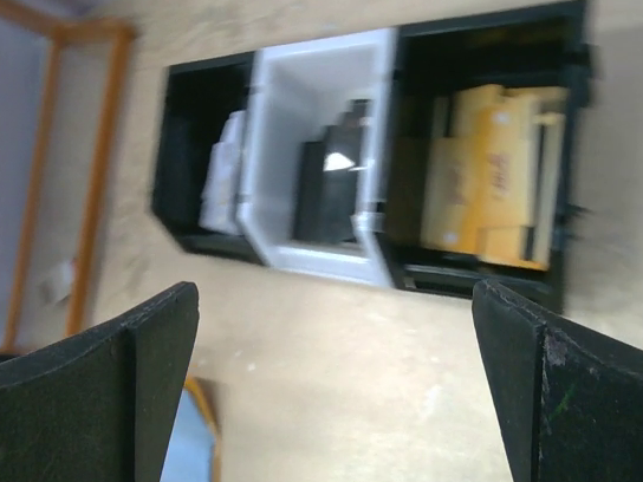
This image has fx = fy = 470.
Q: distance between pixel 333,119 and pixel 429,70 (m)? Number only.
0.111
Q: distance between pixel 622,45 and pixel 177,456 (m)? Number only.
0.554
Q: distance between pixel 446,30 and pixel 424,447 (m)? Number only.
0.305
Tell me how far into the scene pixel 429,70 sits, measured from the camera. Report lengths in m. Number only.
0.336
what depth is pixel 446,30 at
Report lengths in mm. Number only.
293
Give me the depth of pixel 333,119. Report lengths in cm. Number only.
42.3
